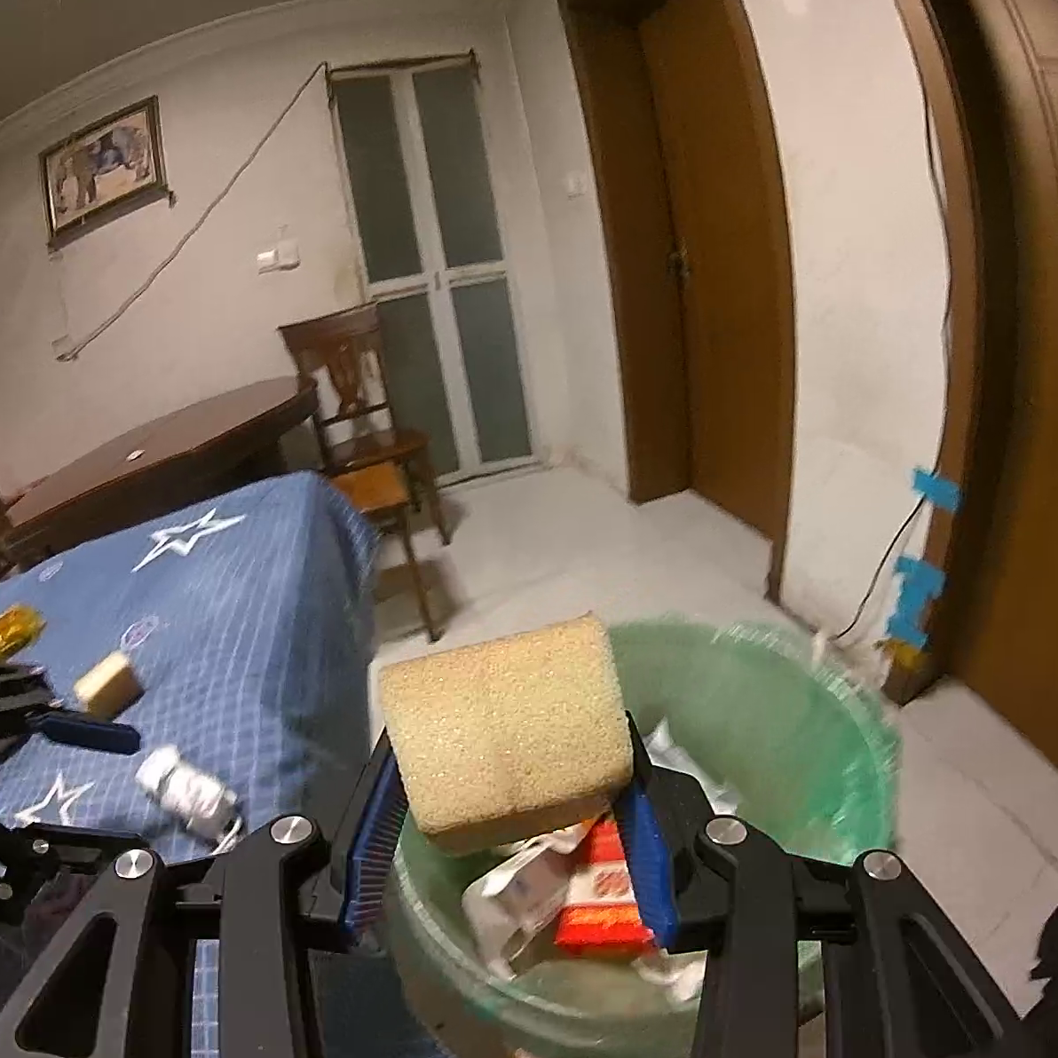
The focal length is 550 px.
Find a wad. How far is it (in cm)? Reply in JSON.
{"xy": [182, 784], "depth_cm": 21.9}
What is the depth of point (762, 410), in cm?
149.2
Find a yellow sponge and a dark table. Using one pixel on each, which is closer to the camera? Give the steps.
Yellow sponge: at (501, 728), depth ≈ 9.3 cm
Dark table: at (154, 461), depth ≈ 99.5 cm
Compare the depths: 9.3 < 99.5
Closer to the camera: yellow sponge
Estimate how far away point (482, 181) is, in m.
1.84
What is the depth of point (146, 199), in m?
1.39
